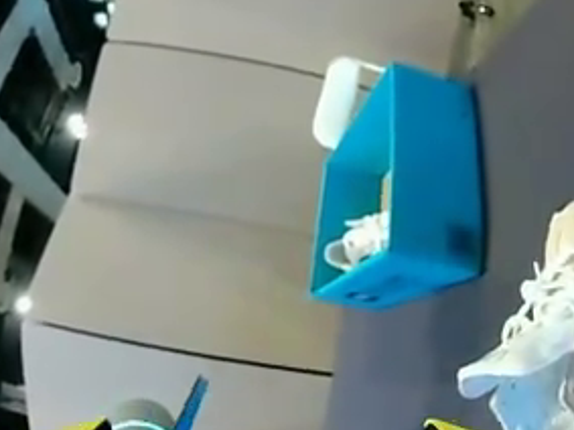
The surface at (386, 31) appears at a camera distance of 2.07 m.
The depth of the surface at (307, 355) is 1.76 m.
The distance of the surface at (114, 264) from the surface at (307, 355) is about 0.94 m.
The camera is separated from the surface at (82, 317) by 1.61 m.
